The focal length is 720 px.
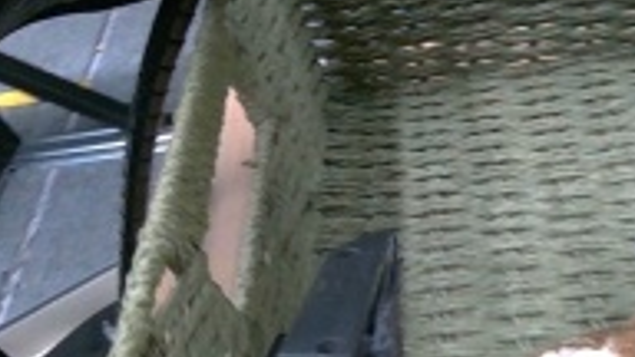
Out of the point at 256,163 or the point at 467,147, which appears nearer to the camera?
the point at 256,163

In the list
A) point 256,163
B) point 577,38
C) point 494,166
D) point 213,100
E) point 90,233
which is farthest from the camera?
point 90,233

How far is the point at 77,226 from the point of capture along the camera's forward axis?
139.9cm

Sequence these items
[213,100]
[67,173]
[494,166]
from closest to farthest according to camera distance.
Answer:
[213,100], [494,166], [67,173]

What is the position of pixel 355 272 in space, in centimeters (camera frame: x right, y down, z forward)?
(0.5, 1.2, 9.3)

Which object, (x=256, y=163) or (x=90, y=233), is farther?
(x=90, y=233)

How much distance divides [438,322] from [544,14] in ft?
0.521

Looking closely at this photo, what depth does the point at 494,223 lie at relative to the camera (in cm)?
29.7

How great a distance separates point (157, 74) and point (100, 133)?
1.348 m

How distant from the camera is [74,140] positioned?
155.4cm

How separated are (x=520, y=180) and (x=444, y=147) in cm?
4.2

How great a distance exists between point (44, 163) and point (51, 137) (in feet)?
0.239

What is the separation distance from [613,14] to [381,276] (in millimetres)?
287

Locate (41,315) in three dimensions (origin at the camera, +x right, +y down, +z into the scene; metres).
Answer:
(-0.428, 0.222, 1.230)

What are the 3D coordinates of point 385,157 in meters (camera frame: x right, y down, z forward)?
(0.033, -0.010, 0.341)

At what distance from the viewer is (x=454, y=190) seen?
31.5 centimetres

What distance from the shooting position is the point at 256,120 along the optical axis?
279 mm

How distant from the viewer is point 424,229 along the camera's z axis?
30.6 centimetres

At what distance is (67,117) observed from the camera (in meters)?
1.608

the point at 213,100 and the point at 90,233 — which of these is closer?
the point at 213,100

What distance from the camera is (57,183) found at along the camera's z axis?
1488 mm

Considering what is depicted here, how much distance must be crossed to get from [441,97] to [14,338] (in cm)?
105.5

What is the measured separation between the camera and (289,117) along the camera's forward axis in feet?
1.014
